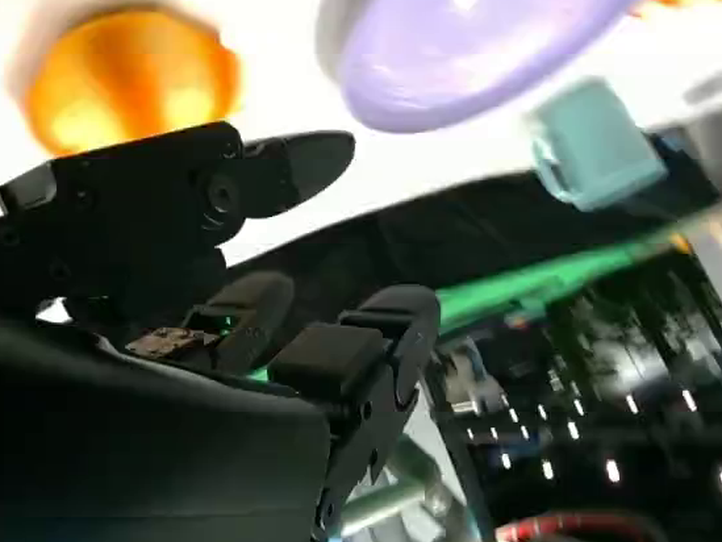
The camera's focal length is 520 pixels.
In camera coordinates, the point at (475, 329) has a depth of 55.4 in.
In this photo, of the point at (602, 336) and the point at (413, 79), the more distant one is the point at (602, 336).
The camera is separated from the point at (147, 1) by 8.5 in.
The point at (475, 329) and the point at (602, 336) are 120.3 in apart.
